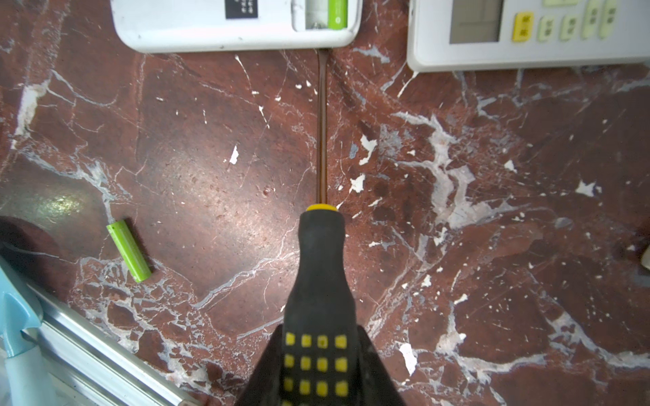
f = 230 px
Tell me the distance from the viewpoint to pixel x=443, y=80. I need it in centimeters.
Roughly 13.5 centimeters.
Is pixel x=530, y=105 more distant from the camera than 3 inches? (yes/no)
yes
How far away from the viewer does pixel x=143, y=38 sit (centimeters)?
Depth: 12.3 centimeters.
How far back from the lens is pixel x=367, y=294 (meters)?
Its depth is about 0.167 meters.
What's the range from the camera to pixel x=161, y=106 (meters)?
Close to 0.147 meters.
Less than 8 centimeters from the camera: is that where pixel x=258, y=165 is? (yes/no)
no
